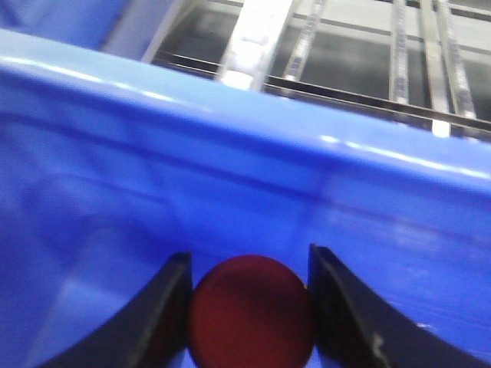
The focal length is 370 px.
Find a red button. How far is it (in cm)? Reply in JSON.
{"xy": [251, 312], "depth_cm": 9.9}
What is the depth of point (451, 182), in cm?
9.1
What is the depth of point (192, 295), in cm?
10.2
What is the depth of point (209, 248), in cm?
22.2
